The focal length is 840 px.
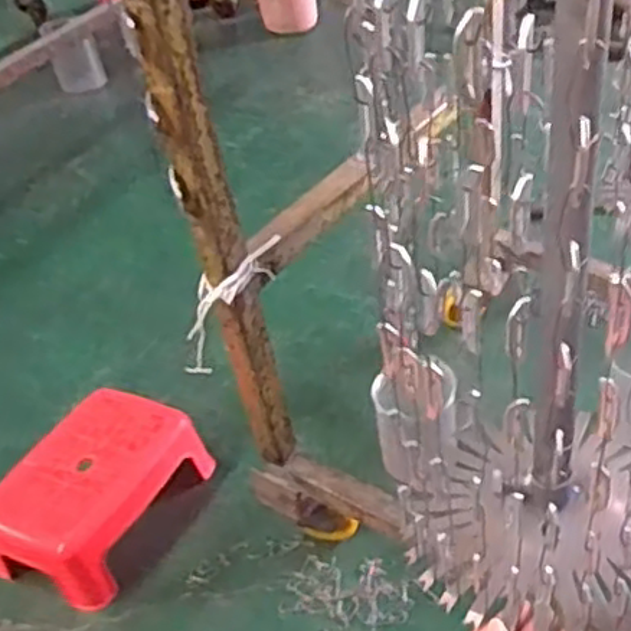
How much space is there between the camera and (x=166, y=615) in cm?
99.2

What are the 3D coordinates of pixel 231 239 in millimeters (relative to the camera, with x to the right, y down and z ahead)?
(-65, -61, 731)

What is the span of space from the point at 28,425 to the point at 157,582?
352 mm

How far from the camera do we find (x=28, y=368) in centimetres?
135.7

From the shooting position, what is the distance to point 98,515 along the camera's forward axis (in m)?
0.995

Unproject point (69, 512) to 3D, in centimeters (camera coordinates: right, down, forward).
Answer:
(-27.1, 22.7, 100.6)

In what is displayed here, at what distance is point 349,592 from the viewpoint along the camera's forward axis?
0.969m

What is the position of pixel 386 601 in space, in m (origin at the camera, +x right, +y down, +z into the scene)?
(0.085, 0.329, 0.950)

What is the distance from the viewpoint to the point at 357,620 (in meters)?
0.940

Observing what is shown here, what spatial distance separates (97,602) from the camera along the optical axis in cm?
101.3

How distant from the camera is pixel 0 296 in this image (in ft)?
4.991

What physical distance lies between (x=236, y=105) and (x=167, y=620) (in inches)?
50.29

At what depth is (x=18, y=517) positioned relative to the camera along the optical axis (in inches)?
40.23

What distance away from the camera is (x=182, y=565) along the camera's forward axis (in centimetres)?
103.6

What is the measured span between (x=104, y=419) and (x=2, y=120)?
1.100 metres
